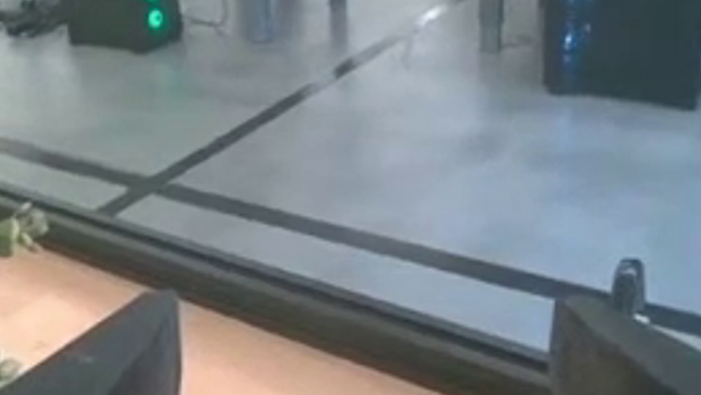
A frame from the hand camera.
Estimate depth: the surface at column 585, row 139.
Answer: 2.48 meters
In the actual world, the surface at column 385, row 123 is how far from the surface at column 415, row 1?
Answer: 1.19 meters
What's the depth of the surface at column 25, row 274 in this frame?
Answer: 0.44 meters
